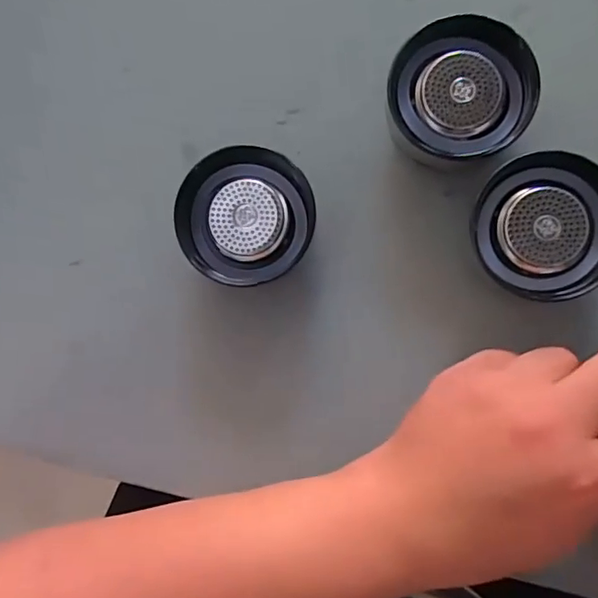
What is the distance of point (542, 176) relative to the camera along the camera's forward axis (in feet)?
0.80

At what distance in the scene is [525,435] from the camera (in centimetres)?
20.1

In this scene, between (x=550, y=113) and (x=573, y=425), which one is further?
(x=550, y=113)

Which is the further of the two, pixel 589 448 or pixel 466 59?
pixel 466 59

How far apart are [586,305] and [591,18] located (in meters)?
0.15

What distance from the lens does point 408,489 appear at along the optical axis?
0.733 feet

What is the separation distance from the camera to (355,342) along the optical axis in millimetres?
278

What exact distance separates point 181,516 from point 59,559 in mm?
54

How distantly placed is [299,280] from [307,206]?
4.5 cm

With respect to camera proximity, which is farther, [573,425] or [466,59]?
[466,59]

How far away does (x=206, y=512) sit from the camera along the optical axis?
0.25 metres

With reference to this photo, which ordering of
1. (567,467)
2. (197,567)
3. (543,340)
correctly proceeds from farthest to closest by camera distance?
(543,340) → (197,567) → (567,467)

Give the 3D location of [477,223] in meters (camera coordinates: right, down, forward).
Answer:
(0.086, -0.037, 0.252)

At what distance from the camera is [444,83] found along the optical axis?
248 mm

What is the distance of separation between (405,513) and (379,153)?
17.4 cm

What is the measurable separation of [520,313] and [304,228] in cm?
11.6

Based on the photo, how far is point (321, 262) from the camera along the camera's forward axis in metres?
0.28

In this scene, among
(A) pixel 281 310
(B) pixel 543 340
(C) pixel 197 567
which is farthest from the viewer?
(A) pixel 281 310

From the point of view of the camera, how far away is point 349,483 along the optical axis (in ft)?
0.78

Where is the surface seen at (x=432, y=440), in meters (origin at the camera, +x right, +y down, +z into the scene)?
(0.057, 0.060, 0.223)

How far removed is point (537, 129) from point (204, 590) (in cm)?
27.8

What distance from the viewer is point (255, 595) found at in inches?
8.98

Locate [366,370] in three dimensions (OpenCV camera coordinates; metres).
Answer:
(0.036, 0.037, 0.276)
